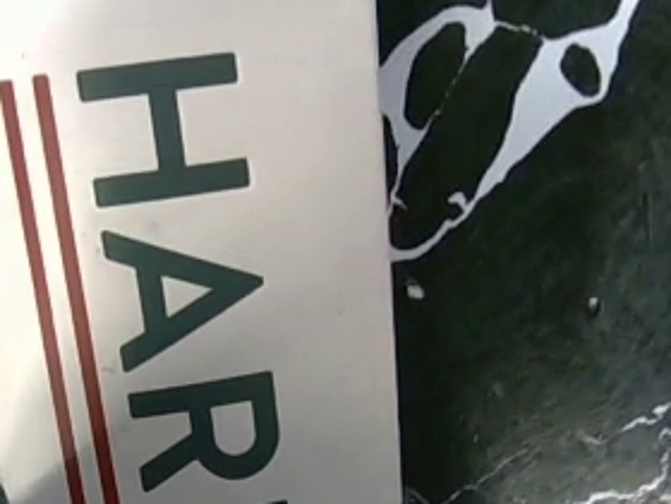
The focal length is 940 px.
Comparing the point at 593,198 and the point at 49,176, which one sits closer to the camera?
the point at 49,176

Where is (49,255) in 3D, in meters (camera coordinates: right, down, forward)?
(-0.031, 0.000, 0.101)

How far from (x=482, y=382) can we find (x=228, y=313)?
0.181ft

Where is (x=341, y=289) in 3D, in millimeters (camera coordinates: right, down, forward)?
(0, 4, 106)

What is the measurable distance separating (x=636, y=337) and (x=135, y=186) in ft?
0.26

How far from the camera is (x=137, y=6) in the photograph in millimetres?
97

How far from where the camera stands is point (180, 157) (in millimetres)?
101

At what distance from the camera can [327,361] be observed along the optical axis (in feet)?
0.35

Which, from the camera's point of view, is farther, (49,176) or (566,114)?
(566,114)

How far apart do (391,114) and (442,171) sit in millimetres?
11

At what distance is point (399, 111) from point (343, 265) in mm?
39

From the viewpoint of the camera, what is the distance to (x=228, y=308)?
0.341ft

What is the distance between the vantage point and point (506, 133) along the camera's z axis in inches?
5.45

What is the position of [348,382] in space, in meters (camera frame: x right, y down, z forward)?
(0.001, 0.015, 0.108)

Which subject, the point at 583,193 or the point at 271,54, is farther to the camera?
the point at 583,193

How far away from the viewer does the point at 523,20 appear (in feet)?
0.45

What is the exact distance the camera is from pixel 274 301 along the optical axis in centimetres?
10.5

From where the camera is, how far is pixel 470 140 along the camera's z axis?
13.9 centimetres

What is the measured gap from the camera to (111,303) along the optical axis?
4.02 inches

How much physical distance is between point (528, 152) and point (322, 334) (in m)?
0.05

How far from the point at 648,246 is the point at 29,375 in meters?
0.09
